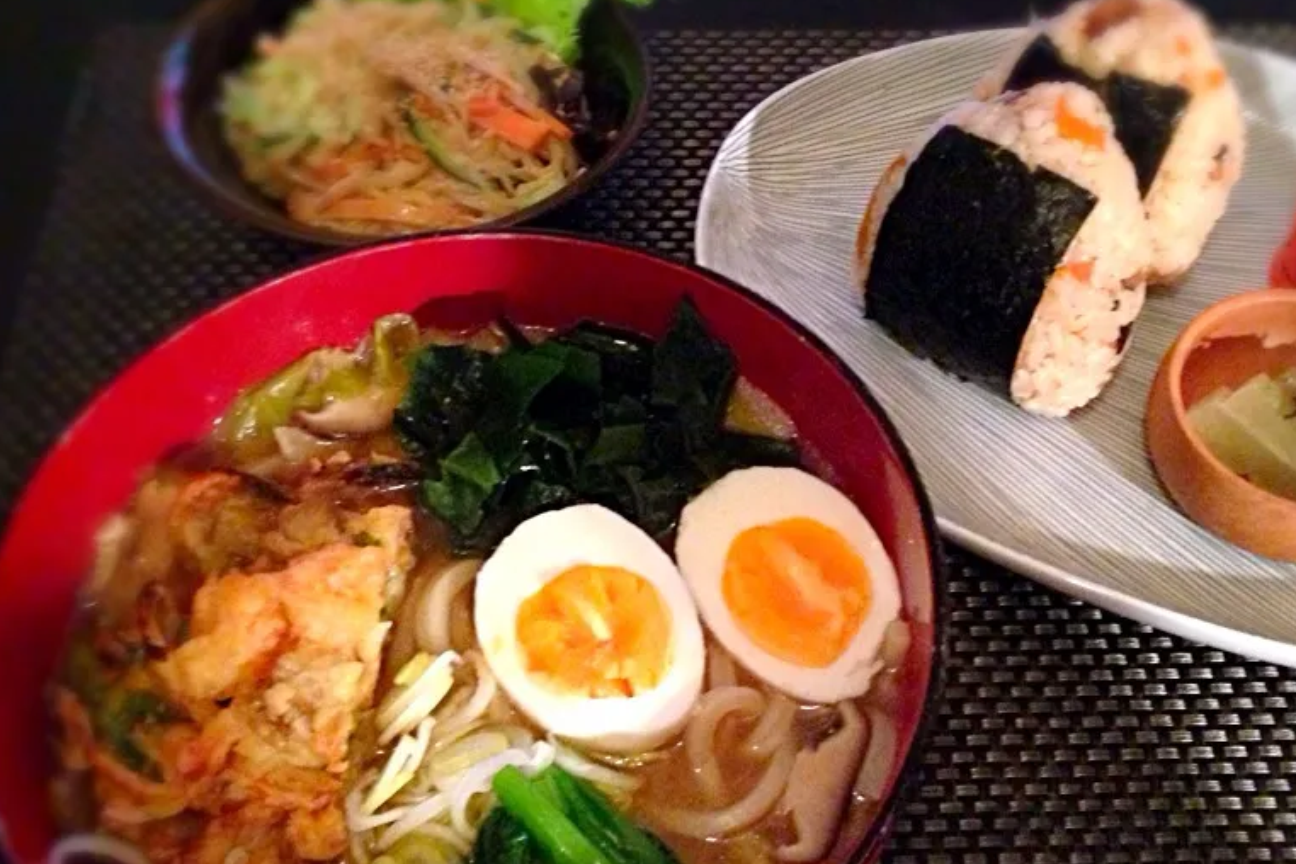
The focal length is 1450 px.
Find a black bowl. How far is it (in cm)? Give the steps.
Pixel: (274, 7)
Edges: (159, 89), (645, 99)
Size in pixels = √((645 − 159)² + (99 − 89)²) = 486 px
Real size ≈ 13.2 cm
Depth = focal length × real size / size in pixels = 1450 × 13.2 / 486 = 39.4 cm
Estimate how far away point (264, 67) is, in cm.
39.1
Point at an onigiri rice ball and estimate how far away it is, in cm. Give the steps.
Pixel: (1012, 247)
Edges: (1009, 94), (1023, 407)
Size in pixels = √((1023 − 1009)² + (407 − 94)²) = 313 px
Real size ≈ 8.5 cm
Depth = focal length × real size / size in pixels = 1450 × 8.5 / 313 = 39.4 cm
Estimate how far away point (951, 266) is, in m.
0.395
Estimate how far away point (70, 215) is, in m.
0.383
